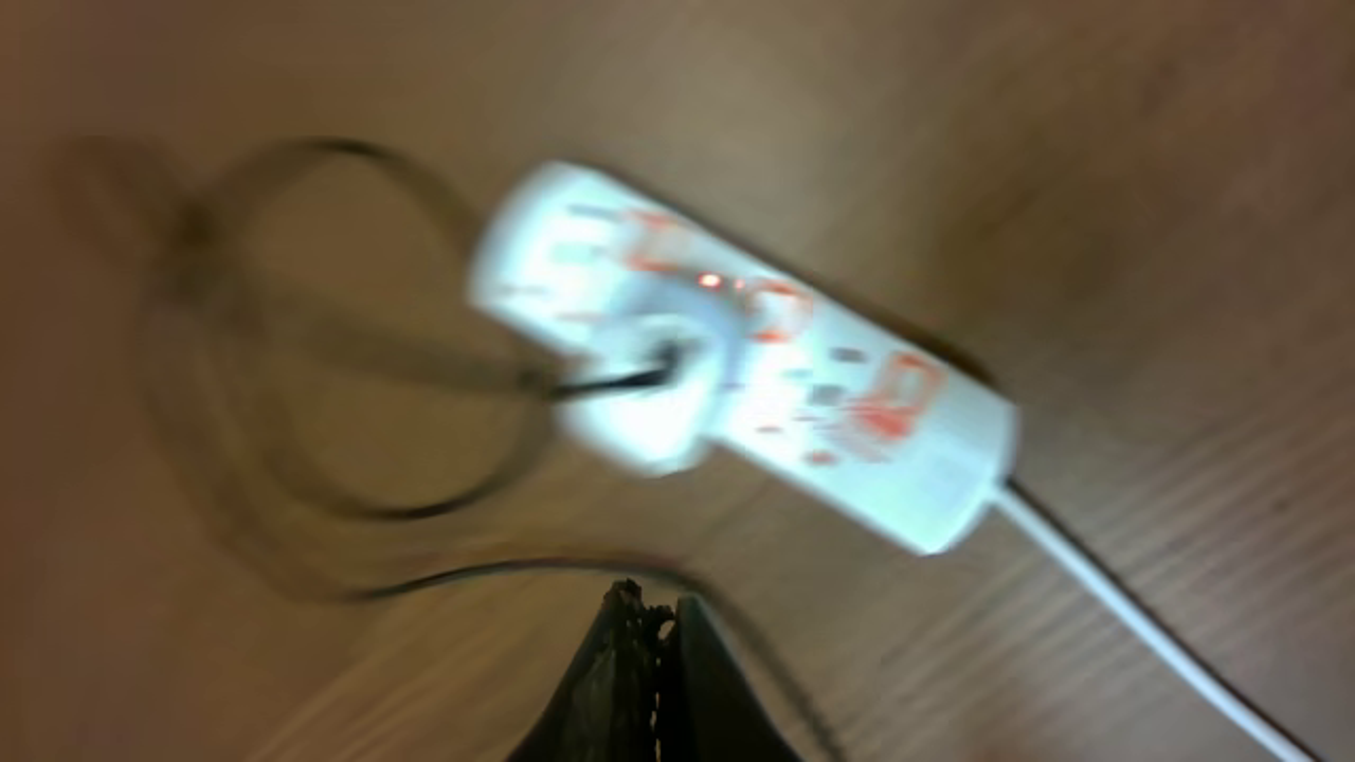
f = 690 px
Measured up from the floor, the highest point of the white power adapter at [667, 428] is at 6.1 cm.
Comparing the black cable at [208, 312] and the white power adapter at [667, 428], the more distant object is the black cable.
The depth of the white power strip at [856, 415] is 25.7 cm.
